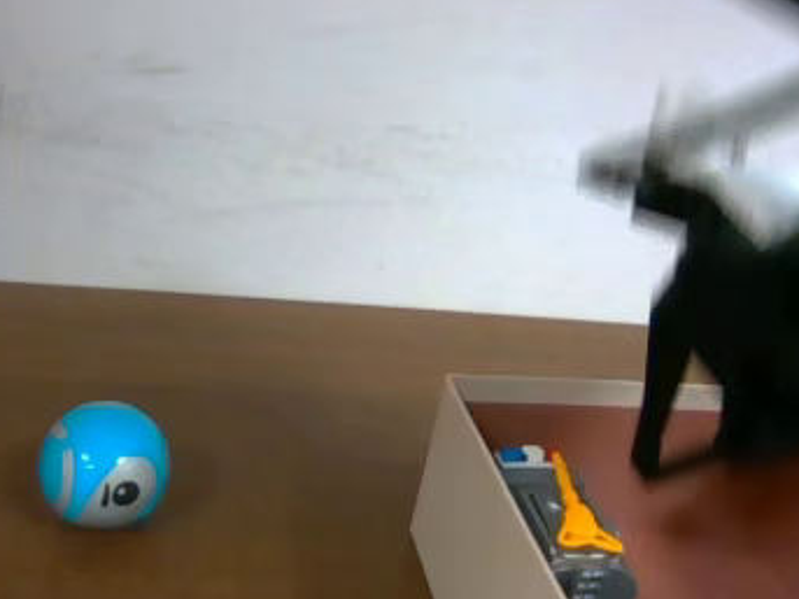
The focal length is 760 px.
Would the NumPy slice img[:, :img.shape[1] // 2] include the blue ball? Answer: yes
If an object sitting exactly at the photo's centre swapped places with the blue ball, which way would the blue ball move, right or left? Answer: right
